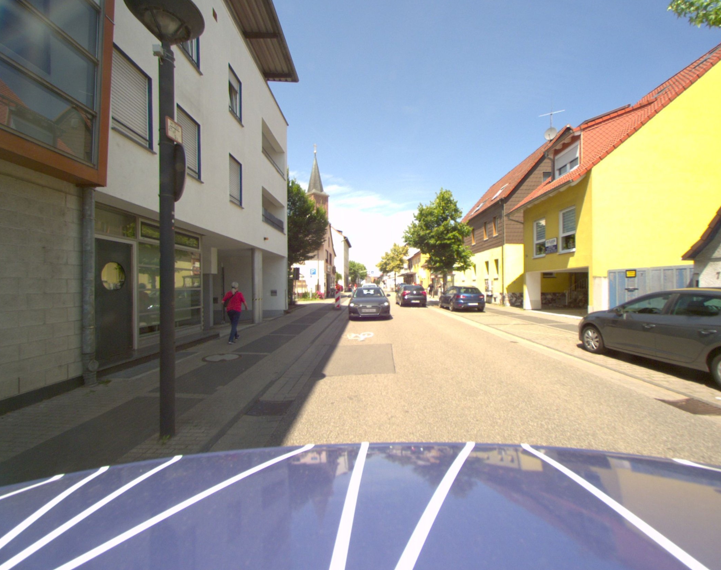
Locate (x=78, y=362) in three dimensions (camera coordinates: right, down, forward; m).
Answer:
(-4.03, 1.11, 4.55)

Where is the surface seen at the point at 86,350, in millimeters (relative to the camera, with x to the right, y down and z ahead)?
(-3979, 949, 4604)

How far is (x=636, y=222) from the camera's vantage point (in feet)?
39.0

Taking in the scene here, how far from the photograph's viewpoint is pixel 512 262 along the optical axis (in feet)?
65.6

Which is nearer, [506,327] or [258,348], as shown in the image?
[258,348]

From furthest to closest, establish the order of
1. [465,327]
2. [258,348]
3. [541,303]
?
[541,303] → [465,327] → [258,348]

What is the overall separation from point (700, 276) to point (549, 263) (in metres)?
6.76

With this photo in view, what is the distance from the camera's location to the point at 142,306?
23.5 ft

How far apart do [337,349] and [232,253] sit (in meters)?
7.50

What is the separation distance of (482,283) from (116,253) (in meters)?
23.1

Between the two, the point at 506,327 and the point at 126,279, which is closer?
the point at 126,279

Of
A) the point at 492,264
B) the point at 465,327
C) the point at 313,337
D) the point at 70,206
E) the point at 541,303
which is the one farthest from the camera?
the point at 492,264

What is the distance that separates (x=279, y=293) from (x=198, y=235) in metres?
7.87

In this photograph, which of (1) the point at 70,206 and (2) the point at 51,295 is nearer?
(2) the point at 51,295

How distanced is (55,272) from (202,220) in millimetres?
4007

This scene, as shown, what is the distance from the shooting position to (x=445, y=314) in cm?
1674

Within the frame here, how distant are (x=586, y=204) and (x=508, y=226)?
7624mm

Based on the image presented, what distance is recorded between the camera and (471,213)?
30.3 meters

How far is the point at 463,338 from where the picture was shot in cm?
918

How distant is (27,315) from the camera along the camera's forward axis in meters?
4.00

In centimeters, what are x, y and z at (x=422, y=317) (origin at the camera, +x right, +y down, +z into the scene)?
(294, 154, 1474)

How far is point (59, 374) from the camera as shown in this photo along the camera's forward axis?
439 cm

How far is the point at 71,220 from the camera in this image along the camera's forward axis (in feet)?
15.0
